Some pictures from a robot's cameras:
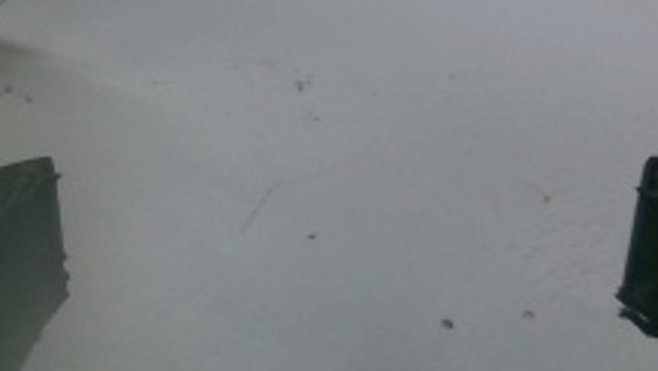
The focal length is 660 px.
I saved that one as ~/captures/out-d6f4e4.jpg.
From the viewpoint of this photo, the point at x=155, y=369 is 6.2 in away.
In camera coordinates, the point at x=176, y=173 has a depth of 8.5 in.
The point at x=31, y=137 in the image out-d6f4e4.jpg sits 8.9 in from the camera.
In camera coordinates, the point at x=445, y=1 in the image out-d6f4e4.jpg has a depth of 13.3 in.
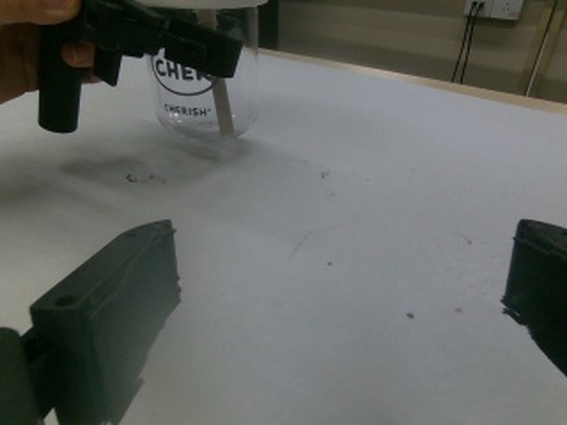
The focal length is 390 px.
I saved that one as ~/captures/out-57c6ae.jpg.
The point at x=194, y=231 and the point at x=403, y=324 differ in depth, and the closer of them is the point at x=403, y=324.
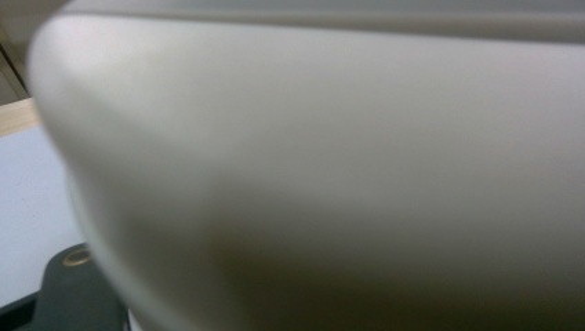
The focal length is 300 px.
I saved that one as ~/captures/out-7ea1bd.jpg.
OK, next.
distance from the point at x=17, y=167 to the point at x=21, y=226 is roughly 2.2 in
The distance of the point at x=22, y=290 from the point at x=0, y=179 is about 3.6 in.
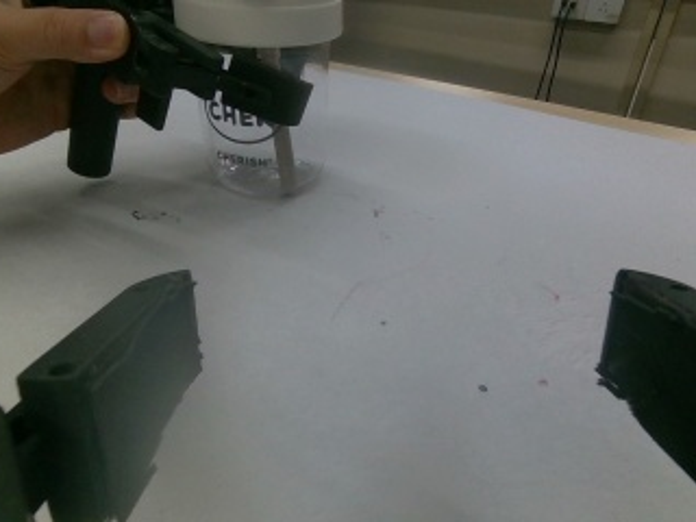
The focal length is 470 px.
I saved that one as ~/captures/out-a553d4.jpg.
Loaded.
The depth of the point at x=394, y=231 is 9.7 in.
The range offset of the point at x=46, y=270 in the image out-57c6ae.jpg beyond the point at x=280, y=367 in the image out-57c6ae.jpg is 1.9 in.
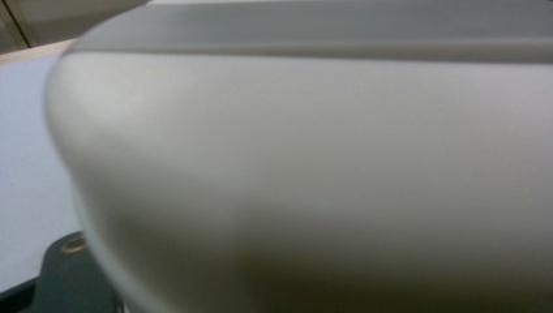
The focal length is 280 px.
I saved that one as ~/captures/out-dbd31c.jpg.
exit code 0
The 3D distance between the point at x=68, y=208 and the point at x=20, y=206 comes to 1.1 in.
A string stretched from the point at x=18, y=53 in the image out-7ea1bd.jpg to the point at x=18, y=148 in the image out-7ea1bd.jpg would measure 45.8 in.
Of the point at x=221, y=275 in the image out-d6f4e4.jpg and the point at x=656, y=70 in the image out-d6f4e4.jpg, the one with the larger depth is the point at x=656, y=70 in the image out-d6f4e4.jpg.
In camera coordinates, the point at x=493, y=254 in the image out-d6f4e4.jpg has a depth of 7.7 in.
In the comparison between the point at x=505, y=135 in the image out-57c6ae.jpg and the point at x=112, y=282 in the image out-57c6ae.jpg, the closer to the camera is the point at x=112, y=282 in the image out-57c6ae.jpg.
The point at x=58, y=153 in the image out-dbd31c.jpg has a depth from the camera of 7.3 in.
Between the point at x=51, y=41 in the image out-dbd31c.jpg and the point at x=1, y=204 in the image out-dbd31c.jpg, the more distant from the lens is the point at x=51, y=41 in the image out-dbd31c.jpg.
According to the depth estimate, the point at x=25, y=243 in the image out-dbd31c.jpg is 5.7 in from the camera.
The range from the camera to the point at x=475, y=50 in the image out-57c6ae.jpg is 51.4 in.
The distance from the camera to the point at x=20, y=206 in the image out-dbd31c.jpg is 6.4 in.
